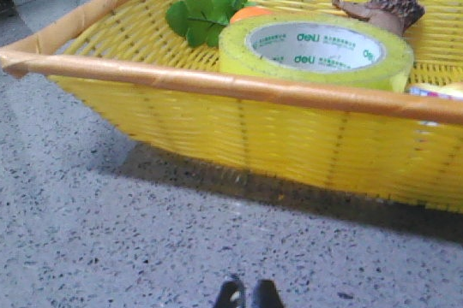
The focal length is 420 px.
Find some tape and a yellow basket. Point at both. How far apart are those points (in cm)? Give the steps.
Tape: pixel (288, 46), depth ≈ 28.8 cm
Yellow basket: pixel (435, 153), depth ≈ 17.5 cm
Gap in the image plane ≈ 9.8 cm
Depth gap = 28.8 − 17.5 = 11.3 cm
Distance = √(gap in the image plane² + depth gap²) = √(9.8² + 11.3²) = 15.0 cm
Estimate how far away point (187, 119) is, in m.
0.211
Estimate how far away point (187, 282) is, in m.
0.178
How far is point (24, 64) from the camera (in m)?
0.207
